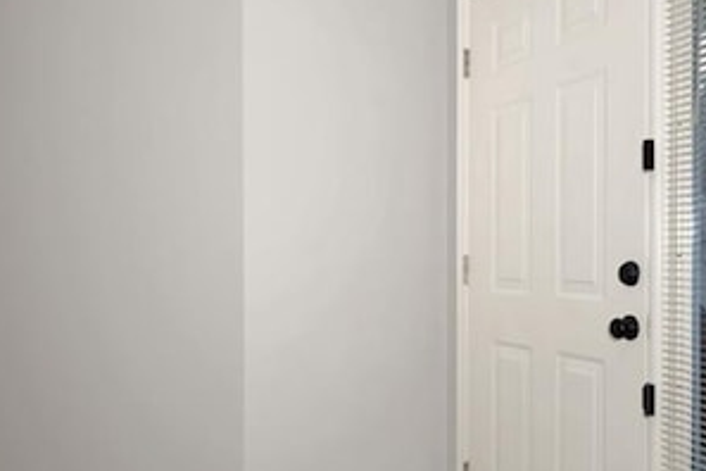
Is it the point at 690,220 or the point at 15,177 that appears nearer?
the point at 690,220

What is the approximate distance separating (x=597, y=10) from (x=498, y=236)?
897 millimetres

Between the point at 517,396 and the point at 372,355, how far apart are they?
0.65 metres

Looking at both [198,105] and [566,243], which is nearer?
[566,243]

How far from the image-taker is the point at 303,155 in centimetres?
288

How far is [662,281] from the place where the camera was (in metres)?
1.88

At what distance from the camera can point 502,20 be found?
8.79 feet

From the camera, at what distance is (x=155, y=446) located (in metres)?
2.94

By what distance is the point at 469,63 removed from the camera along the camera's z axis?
2.89 m

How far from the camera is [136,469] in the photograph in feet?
9.73

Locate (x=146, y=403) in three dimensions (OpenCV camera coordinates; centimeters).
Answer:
(-79, 67, 296)

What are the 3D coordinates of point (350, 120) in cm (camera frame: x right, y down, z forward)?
(1, -46, 296)

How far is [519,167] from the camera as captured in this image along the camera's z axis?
2.55 metres

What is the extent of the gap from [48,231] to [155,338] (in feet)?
2.26

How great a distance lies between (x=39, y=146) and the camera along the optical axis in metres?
3.25

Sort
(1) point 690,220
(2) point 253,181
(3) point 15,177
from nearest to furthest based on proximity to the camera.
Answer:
(1) point 690,220 → (2) point 253,181 → (3) point 15,177

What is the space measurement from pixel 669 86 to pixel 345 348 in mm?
1611

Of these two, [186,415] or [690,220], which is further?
[186,415]

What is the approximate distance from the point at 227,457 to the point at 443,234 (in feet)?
4.05

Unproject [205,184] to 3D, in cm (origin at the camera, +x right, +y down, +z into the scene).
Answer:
(-54, -19, 286)

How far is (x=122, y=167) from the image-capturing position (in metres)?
3.04

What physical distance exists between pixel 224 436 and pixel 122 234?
91 centimetres

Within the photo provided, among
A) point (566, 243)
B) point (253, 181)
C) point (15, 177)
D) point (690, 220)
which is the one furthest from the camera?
point (15, 177)
